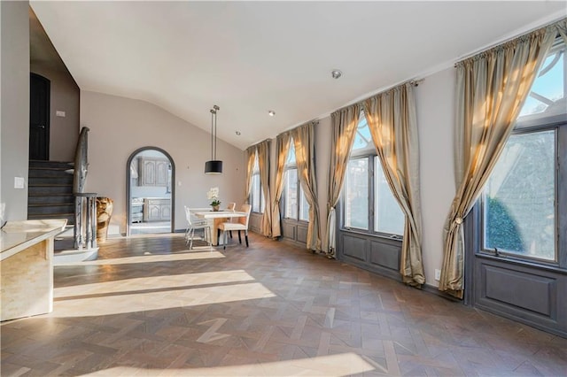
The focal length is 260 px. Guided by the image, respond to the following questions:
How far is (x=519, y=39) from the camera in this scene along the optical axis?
8.20 feet

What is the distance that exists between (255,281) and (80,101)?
6.98 metres

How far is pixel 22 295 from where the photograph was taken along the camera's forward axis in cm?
257

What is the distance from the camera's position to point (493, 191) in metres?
2.79

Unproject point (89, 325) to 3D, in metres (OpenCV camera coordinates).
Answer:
(-1.77, 1.24, 2.41)

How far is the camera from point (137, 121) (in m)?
7.54

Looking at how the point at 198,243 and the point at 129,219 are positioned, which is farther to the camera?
the point at 129,219

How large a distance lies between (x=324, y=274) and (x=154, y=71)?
514cm

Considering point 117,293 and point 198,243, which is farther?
point 198,243

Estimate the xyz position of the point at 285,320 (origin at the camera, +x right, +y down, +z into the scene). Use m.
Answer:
(0.02, 1.25, 2.51)

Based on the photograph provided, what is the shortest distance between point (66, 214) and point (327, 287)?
4789 millimetres

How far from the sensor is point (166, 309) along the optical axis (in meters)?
2.74

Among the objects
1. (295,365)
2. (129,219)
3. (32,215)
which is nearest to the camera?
(295,365)

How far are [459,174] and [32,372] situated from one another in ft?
13.4

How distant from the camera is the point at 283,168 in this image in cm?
649

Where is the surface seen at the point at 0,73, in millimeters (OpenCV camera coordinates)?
(-2877, -1175, 2693)

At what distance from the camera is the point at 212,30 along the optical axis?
353cm

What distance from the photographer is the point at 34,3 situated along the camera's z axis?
12.7 ft

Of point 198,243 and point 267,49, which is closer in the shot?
point 267,49

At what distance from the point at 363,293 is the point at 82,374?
273cm

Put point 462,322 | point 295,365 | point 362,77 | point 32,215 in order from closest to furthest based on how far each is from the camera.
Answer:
point 295,365 < point 462,322 < point 362,77 < point 32,215

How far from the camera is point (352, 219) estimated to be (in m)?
4.66

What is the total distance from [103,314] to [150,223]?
8019 mm
